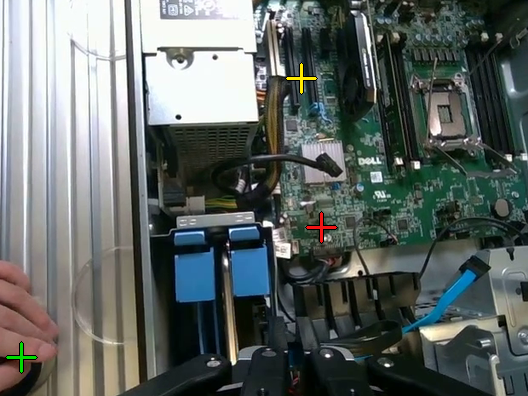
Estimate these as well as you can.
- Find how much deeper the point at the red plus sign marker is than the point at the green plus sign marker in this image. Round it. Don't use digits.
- nine centimetres
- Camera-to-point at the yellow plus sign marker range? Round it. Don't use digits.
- thirty-seven centimetres
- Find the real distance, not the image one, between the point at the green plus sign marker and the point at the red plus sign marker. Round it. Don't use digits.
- twenty-eight centimetres
